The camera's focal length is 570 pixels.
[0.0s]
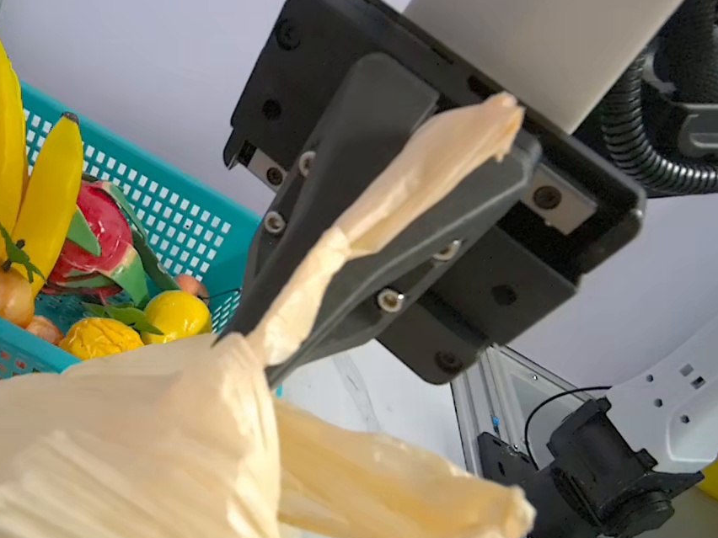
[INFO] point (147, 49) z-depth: 0.678 m
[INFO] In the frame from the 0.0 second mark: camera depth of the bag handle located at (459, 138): 0.124 m
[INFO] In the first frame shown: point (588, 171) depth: 0.166 m
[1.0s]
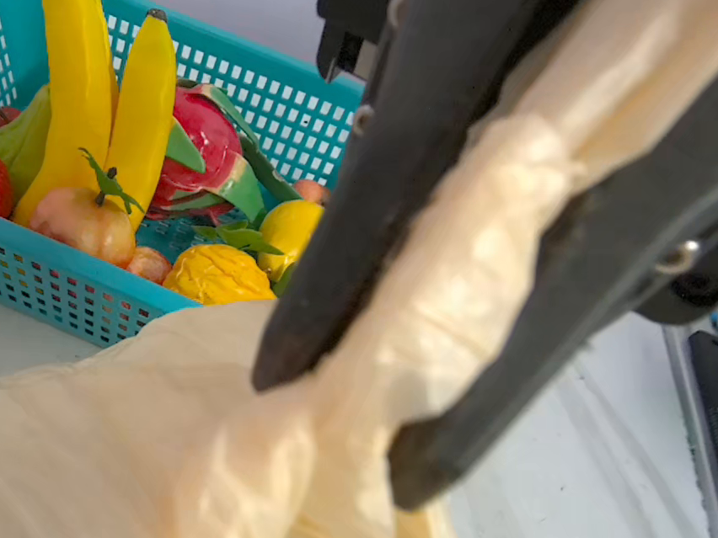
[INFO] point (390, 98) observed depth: 0.073 m
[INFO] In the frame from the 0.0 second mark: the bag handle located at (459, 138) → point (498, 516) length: 0.065 m
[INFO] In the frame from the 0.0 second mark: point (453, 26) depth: 0.163 m
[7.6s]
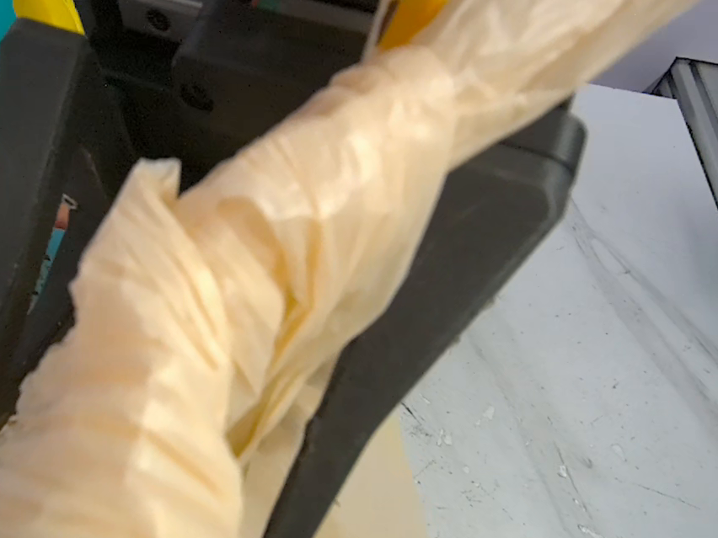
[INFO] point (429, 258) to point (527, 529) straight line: 0.304 m
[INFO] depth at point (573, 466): 0.393 m
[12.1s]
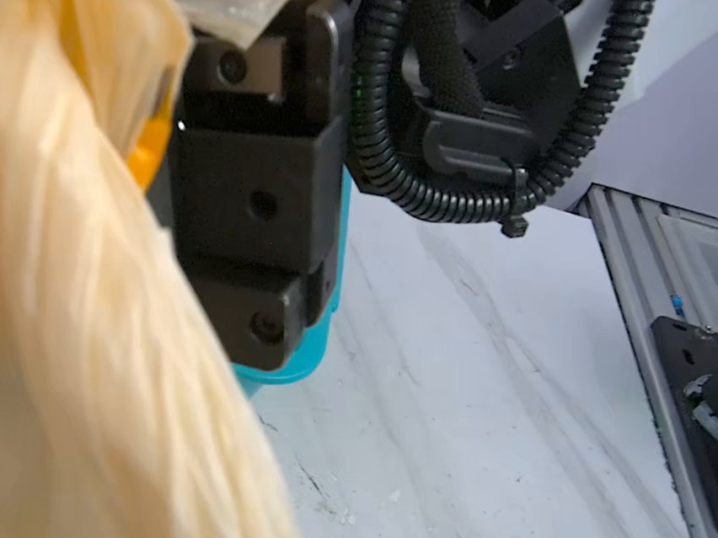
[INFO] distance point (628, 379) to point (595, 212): 0.249 m
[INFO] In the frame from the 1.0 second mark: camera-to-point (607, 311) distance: 0.075 m
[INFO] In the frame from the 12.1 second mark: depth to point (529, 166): 0.200 m
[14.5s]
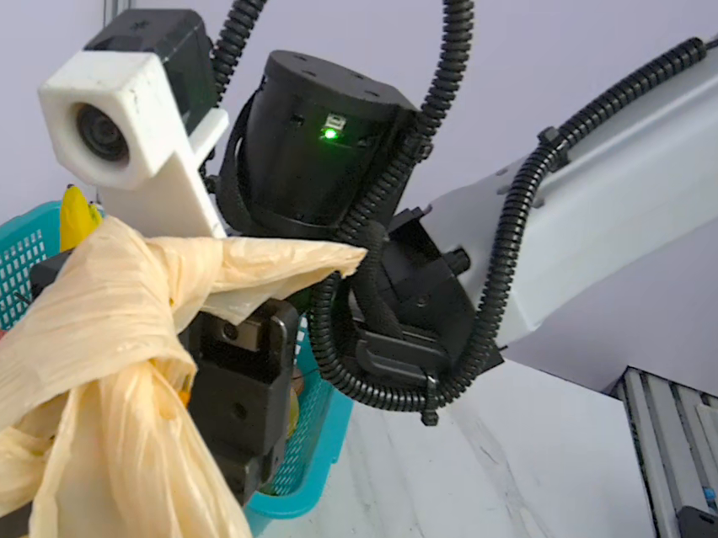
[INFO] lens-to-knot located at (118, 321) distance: 0.127 m
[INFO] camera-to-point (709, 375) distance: 0.804 m
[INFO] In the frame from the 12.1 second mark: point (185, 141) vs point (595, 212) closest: point (185, 141)
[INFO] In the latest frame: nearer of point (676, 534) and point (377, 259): point (377, 259)
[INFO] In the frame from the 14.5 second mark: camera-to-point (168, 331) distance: 0.136 m
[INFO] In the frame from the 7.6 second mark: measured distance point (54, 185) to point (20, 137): 0.011 m
